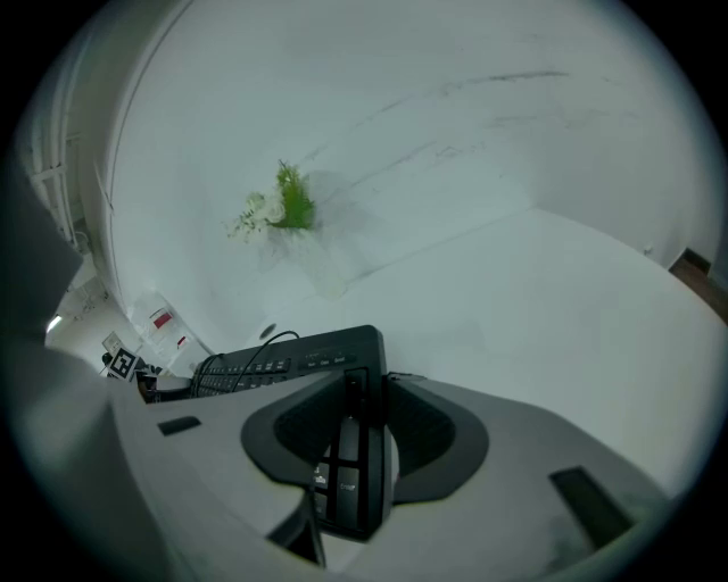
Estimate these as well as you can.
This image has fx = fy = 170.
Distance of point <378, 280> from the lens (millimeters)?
It's 390 mm away.
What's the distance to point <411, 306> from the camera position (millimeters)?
Around 267 mm.
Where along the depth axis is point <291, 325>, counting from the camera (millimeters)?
428 mm, roughly.
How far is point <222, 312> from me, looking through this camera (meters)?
Roughly 0.659 m.
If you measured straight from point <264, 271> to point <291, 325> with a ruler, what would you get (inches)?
Estimated: 8.2 in.
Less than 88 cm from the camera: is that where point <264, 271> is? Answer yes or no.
Yes.
